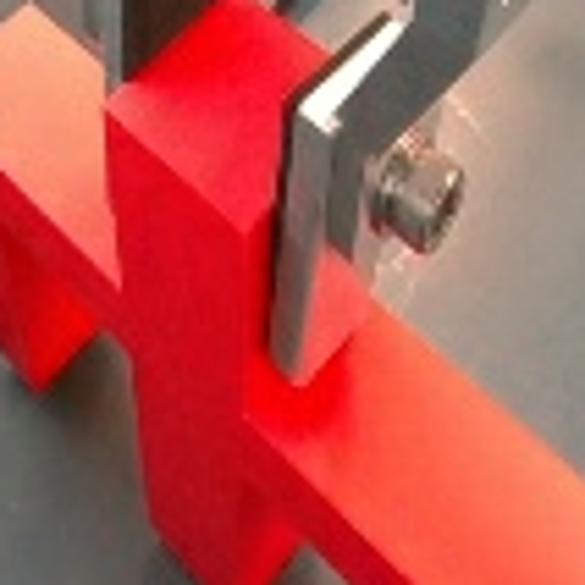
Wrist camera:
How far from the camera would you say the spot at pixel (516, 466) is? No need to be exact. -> 0.16 meters
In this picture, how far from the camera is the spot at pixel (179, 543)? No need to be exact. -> 0.20 meters
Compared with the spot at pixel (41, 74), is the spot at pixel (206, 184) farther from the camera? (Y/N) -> N
